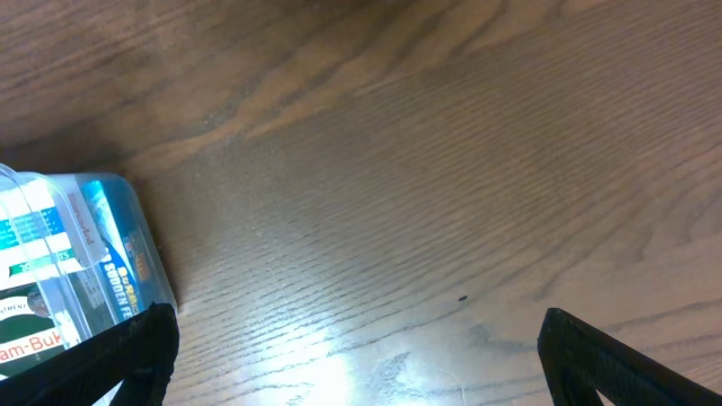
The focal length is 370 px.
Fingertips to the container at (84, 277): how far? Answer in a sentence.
Measured from the fingertips, the container at (84, 277) is 7 inches away.
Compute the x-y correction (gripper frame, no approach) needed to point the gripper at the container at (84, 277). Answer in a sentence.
It's 6 inches to the left and 2 inches down in the gripper's frame.
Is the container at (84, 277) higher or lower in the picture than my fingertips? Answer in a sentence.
The container at (84, 277) is higher in the picture.
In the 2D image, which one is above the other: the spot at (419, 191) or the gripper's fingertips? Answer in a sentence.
The spot at (419, 191) appears above the gripper's fingertips in the 2D image.
